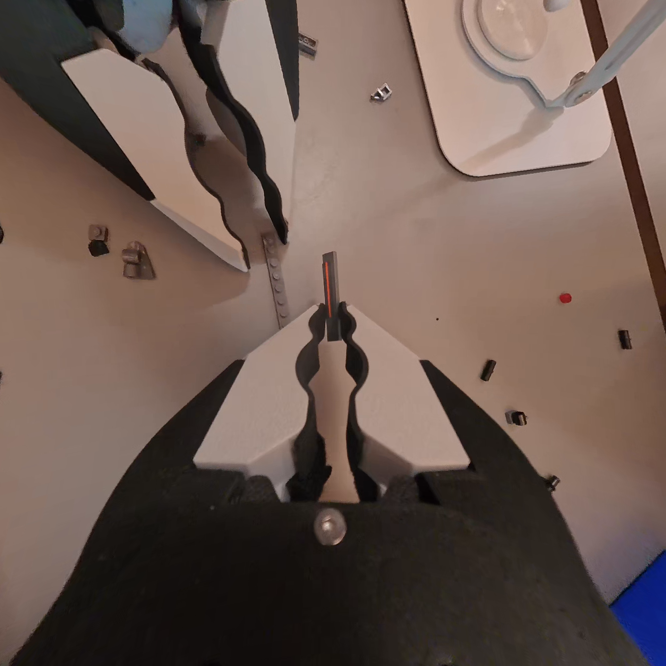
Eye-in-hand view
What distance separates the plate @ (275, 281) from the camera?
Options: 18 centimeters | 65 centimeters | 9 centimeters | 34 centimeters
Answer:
18 centimeters
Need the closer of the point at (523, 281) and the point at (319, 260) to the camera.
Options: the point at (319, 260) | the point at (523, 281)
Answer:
the point at (319, 260)
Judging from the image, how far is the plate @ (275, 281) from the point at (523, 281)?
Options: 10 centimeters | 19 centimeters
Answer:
19 centimeters
